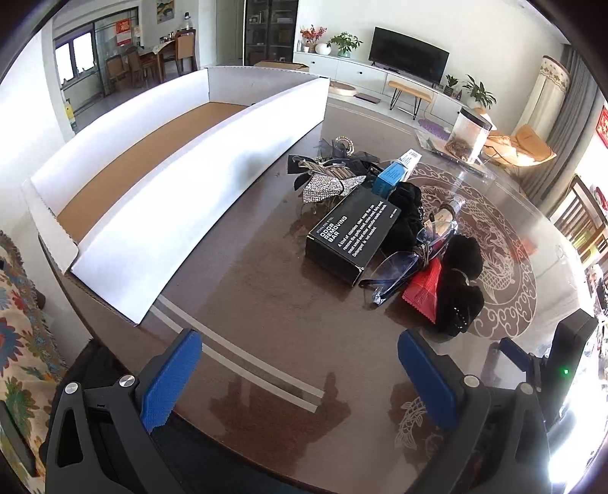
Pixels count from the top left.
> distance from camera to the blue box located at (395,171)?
about 26.7 centimetres
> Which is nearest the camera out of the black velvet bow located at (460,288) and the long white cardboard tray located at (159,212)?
the long white cardboard tray
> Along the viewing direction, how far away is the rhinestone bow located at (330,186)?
about 21.9 centimetres
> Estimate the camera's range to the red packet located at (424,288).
about 19.6 centimetres
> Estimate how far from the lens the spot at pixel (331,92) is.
about 207.1 centimetres
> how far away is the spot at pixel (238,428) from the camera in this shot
about 14.5 centimetres
